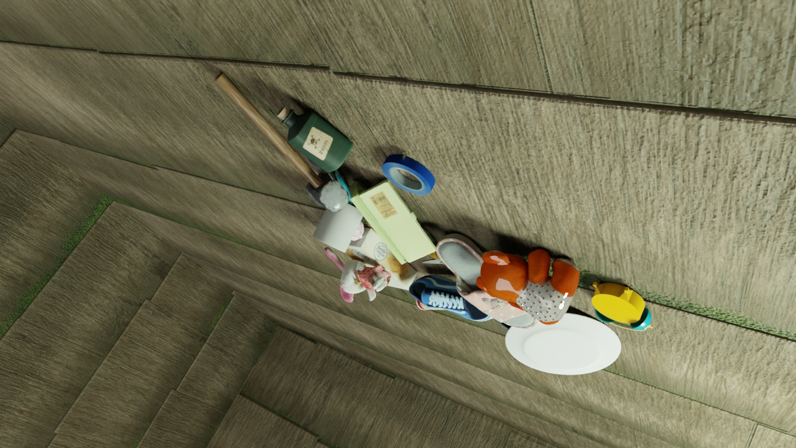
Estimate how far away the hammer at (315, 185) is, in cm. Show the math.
Edges: (215, 80), (343, 209)
Physical size parallel to the image plane: about 33.8 cm
Size in the image = sqrt((343 - 215)^2 + (209 - 80)^2) = 182 px
Focal length: about 570 px
Depth = focal length * physical size / size in the image = 570 * 33.8 / 182 = 105.9 cm
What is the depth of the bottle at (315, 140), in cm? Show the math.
Edges: (281, 110), (344, 161)
Physical size parallel to the image plane: about 13.9 cm
Size in the image = sqrt((344 - 281)^2 + (161 - 110)^2) = 81 px
Depth = focal length * physical size / size in the image = 570 * 13.9 / 81 = 97.8 cm
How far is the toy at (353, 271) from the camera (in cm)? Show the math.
Edges: (324, 252), (391, 275)
Physical size parallel to the image plane: about 17.0 cm
Size in the image = sqrt((391 - 324)^2 + (275 - 252)^2) = 71 px
Depth = focal length * physical size / size in the image = 570 * 17.0 / 71 = 136.5 cm
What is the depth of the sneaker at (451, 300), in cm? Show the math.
Edges: (415, 301), (491, 317)
Physical size parallel to the image plane: about 17.7 cm
Size in the image = sqrt((491 - 415)^2 + (317 - 301)^2) = 78 px
Depth = focal length * physical size / size in the image = 570 * 17.7 / 78 = 129.3 cm
